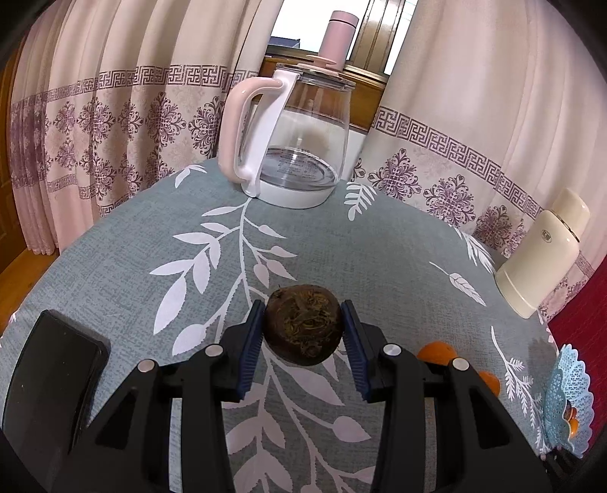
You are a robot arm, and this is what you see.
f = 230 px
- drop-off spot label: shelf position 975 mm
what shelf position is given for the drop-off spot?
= 975 mm
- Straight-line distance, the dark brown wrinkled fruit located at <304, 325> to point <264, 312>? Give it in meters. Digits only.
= 0.024
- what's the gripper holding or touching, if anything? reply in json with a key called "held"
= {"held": "round dark brown object"}
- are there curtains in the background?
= yes, there are
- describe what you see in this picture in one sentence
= a black gripper holds a round dark brown object over a table with a grey-blue leaf-patterned cloth, with a glass pitcher, a cream flask, some orange fruit and a black phone-like object around it, and patterned curtains behind.
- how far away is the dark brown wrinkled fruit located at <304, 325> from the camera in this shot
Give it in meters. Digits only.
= 0.101
